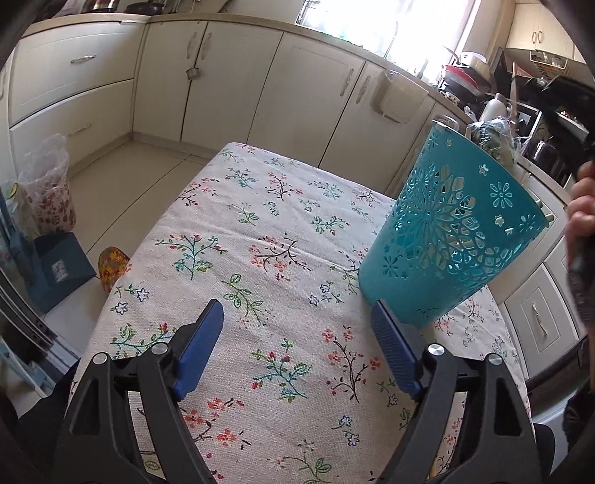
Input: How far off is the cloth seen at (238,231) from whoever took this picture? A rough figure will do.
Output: 20 centimetres
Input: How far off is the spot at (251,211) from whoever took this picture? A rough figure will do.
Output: 23 centimetres
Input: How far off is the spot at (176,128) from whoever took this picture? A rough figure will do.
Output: 98 centimetres
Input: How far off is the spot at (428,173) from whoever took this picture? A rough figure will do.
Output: 14 centimetres
